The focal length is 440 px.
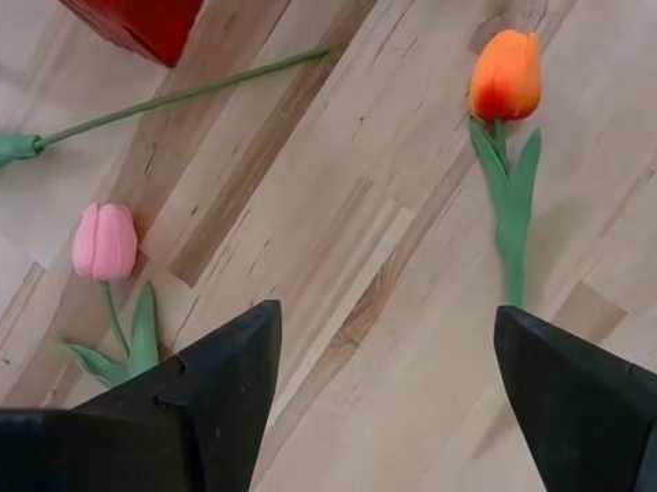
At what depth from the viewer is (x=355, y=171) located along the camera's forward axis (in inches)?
10.25

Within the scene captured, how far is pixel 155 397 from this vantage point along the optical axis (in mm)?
62

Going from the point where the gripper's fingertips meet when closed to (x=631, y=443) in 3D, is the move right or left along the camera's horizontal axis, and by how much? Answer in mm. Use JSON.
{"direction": "right", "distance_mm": 26}

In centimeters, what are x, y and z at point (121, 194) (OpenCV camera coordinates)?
(-13.1, -3.2, 28.8)

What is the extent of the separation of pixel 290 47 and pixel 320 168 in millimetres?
76

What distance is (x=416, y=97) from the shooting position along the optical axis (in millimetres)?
254

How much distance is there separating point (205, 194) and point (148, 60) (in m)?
0.09

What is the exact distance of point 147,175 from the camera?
11.20 inches

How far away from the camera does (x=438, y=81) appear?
251 millimetres

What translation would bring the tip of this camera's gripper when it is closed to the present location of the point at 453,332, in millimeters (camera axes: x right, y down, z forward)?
(55, 30, 142)

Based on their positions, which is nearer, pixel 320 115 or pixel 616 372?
pixel 616 372

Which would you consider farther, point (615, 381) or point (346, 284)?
point (346, 284)

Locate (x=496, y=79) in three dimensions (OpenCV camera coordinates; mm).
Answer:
(83, -83, 215)

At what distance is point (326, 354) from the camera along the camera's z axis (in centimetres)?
26.4

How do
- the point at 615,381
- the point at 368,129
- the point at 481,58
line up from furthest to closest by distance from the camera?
the point at 368,129 > the point at 481,58 > the point at 615,381

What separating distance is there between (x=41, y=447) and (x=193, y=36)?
28.8cm

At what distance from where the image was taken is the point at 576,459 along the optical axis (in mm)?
72

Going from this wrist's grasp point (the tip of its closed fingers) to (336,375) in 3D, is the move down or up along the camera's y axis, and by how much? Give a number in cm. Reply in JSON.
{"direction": "down", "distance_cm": 5.7}

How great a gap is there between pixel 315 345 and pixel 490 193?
0.14m

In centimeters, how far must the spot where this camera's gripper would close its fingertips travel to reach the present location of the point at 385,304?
15.0

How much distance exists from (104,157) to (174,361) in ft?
0.84

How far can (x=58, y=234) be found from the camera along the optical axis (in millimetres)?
296

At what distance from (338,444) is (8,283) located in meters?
0.24

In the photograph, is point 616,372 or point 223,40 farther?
point 223,40

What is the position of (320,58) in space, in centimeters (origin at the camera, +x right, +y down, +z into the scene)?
(-0.4, -11.1, 26.4)

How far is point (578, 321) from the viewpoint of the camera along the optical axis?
0.782 ft

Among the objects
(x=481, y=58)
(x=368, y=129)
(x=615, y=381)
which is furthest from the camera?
(x=368, y=129)
